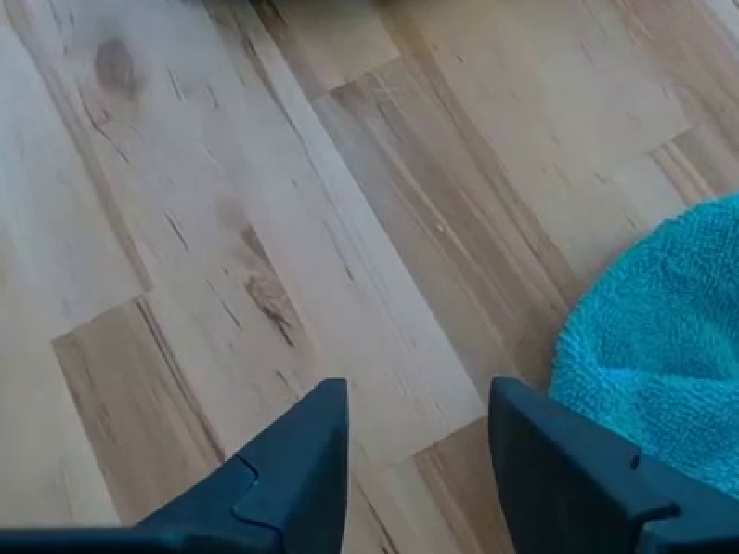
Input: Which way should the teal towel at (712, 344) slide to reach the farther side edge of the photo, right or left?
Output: left
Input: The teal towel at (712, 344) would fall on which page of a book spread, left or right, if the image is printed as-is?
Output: right
